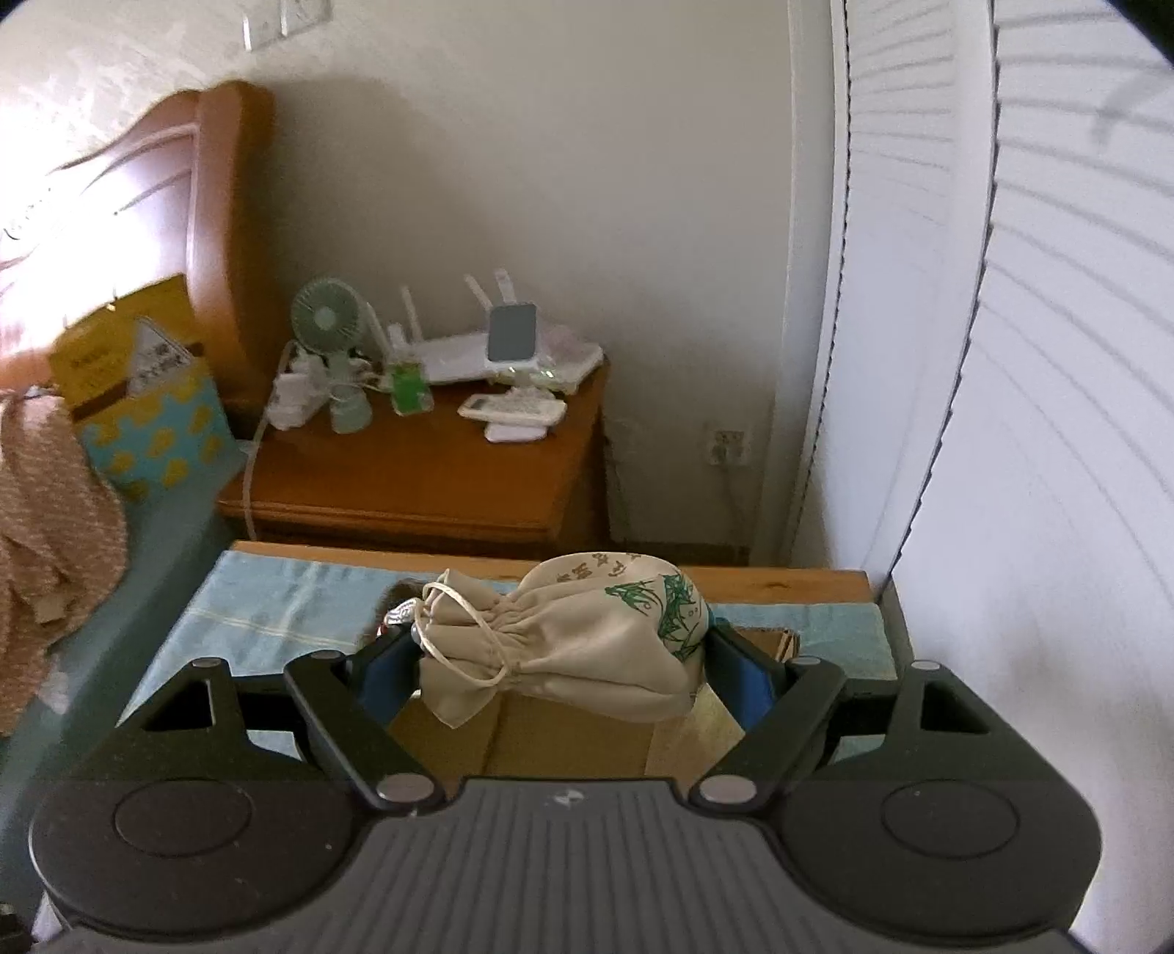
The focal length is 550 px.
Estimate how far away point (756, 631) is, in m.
0.266
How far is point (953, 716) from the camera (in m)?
0.069
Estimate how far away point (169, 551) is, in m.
0.602
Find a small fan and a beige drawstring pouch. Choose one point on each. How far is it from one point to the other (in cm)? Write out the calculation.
Small fan: at (328, 319), depth: about 65.7 cm
Beige drawstring pouch: at (605, 634), depth: about 11.6 cm
Difference across the image: about 42.9 cm
Depth difference = 65.7 - 11.6 = 54.1 cm
Straight-line distance = sqrt(difference across the image^2 + depth difference^2) = sqrt(42.9^2 + 54.1^2) = 69.0 cm
